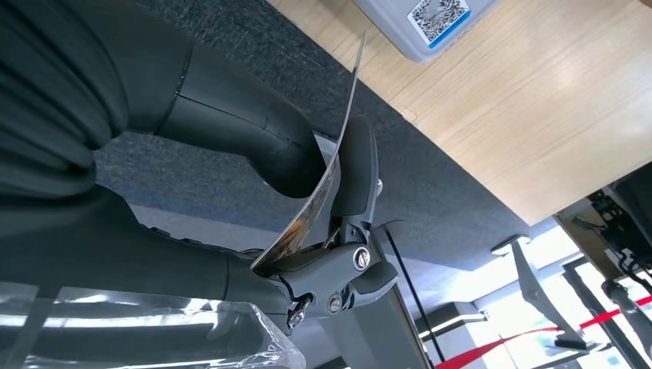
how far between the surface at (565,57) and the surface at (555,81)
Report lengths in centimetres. 2.2
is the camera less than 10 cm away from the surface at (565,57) no
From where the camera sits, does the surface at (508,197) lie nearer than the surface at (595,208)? yes
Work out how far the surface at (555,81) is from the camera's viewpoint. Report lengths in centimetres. 25.2
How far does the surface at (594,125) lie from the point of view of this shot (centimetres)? 32.2
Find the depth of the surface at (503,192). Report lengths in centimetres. 38.3
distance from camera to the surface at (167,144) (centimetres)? 111.9
